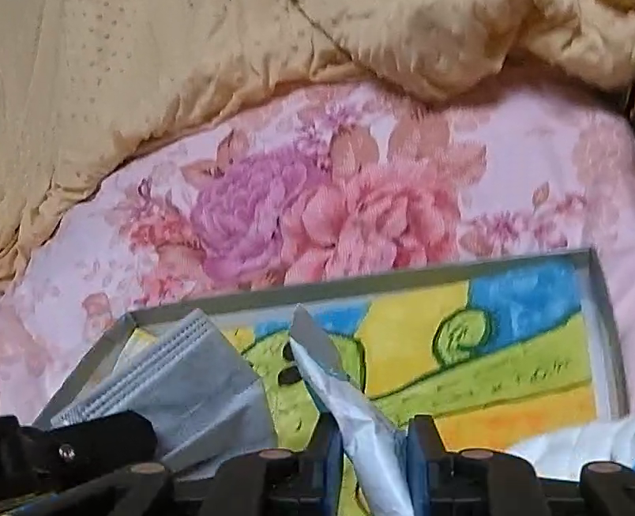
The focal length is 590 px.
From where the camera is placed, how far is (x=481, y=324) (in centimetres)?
32.3

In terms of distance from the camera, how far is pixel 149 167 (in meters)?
0.567

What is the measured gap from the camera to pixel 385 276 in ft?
1.198

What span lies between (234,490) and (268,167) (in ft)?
1.415

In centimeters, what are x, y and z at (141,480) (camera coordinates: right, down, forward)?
(-2.8, 3.5, 8.5)

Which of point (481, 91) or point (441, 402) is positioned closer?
point (441, 402)

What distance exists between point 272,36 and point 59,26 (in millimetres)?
450

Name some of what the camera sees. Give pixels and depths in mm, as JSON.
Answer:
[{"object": "tray", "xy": [602, 309], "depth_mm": 278}, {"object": "mask", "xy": [201, 393], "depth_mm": 201}, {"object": "white plastic packet", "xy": [368, 435], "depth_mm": 126}]

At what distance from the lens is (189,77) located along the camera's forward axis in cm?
55.3

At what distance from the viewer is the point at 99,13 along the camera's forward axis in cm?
66.0

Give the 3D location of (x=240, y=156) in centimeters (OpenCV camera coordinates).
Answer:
(-7.0, -9.2, 52.0)

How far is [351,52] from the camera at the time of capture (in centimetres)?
48.6

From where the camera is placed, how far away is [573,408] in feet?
0.822

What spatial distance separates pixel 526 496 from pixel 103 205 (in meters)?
0.570

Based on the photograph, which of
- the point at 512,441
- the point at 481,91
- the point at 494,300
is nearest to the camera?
the point at 512,441

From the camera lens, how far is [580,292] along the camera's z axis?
0.303 m

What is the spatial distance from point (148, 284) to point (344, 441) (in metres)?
0.393

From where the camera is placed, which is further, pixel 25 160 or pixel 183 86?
pixel 25 160
